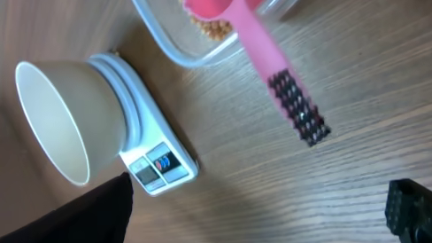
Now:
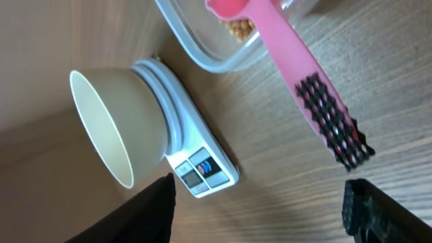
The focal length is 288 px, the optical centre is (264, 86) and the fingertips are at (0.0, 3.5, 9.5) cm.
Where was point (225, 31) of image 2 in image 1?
[196, 30]
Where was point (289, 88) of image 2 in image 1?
[262, 81]
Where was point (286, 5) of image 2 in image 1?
[262, 12]
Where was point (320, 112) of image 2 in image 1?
[288, 100]
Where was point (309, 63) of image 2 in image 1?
[281, 61]
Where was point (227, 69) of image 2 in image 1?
[200, 65]
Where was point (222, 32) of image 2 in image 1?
[194, 31]
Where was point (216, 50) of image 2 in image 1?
[188, 47]
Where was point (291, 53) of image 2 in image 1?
[266, 52]
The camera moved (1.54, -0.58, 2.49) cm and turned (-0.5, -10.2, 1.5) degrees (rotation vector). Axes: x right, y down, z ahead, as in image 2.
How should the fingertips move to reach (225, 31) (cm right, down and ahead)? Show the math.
Match in image 1: (196, 30)
Lens distortion: small
With the camera's turn undone = (196, 30) rotated by (0.5, 10.2, -1.5) degrees = (247, 30)
Disparity in x = 247 - 225 = 22 px
Pixels from centre = 247 - 264 = -17 px
Depth = (focal length * move right - pixels from centre * move ahead) / disparity = (288 * 1.54 - (-17) * 2.49) / 22 = (443.52 - (-42.33)) / 22 = 485.85 / 22 = 22.1 cm
Right of the camera = (x - centre x) * depth / focal length = (225 - 264) * 22.1 / 288 = -3.0 cm
Down from the camera = (y - centre y) * depth / focal length = (31 - 86) * 22.1 / 288 = -4.2 cm
Offset = (right, down, depth) - fingertips = (-3.0, -4.2, 22.1) - (0.0, 3.5, 9.5) = (-3.0, -7.7, 12.6) cm
If I closed now, would that point be between the fingertips? no
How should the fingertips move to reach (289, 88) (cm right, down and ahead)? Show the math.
Match in image 1: (262, 81)
Lens distortion: small
With the camera's turn undone = (262, 81) rotated by (0.5, 10.2, -1.5) degrees = (314, 78)
Disparity in x = 314 - 289 = 25 px
Pixels from centre = 314 - 264 = 50 px
Depth = (focal length * move right - pixels from centre * move ahead) / disparity = (288 * 1.54 - 50 * 2.49) / 25 = (443.52 - 124.5) / 25 = 319.02 / 25 = 12.8 cm
Right of the camera = (x - centre x) * depth / focal length = (289 - 264) * 12.8 / 288 = 1.1 cm
Down from the camera = (y - centre y) * depth / focal length = (88 - 86) * 12.8 / 288 = 0.1 cm
Offset = (right, down, depth) - fingertips = (1.1, 0.1, 12.8) - (0.0, 3.5, 9.5) = (1.1, -3.4, 3.3) cm
If I closed now, would that point be between the fingertips? no
